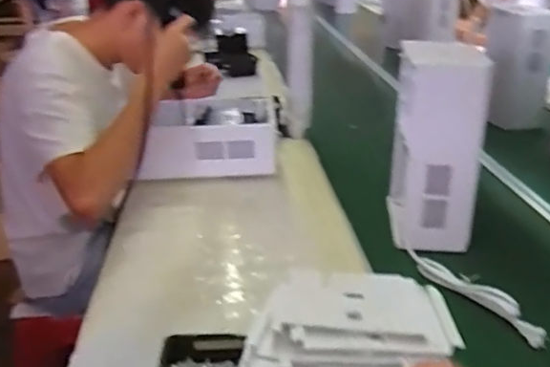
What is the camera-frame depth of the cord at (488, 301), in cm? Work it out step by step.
Edges: (409, 249), (547, 338)
Physical span across the view ≈ 28.0 cm
Apparent span = sqrt((547 - 409)^2 + (338 - 249)^2) = 164 px
Focal length ≈ 560 px
Distance = focal length * physical span / apparent span = 560 * 28.0 / 164 = 95.6 cm
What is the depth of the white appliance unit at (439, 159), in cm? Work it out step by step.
Edges: (448, 41), (429, 251)
Physical span across the view ≈ 43.0 cm
Apparent span = sqrt((448 - 429)^2 + (251 - 41)^2) = 211 px
Distance = focal length * physical span / apparent span = 560 * 43.0 / 211 = 114.1 cm
